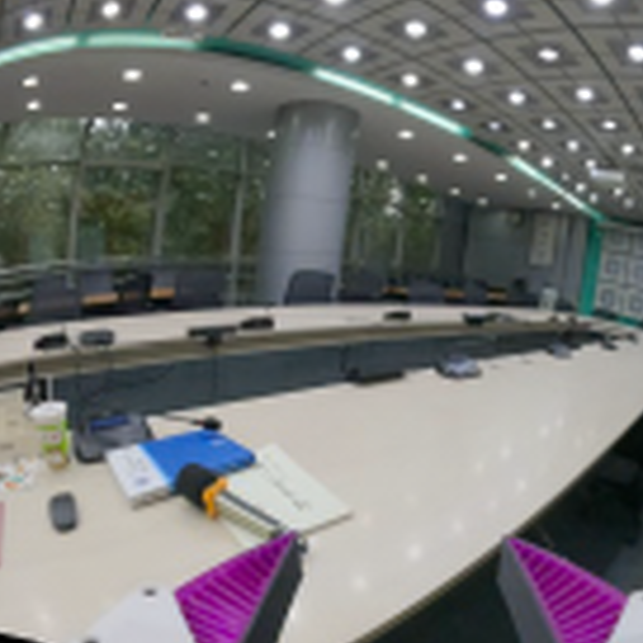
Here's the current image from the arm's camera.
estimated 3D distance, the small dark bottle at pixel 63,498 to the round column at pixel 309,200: 4.20 meters
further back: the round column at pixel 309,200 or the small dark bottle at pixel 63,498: the round column
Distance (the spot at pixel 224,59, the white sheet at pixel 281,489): 3.83 meters
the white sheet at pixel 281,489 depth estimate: 0.74 meters
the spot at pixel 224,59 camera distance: 3.19 meters
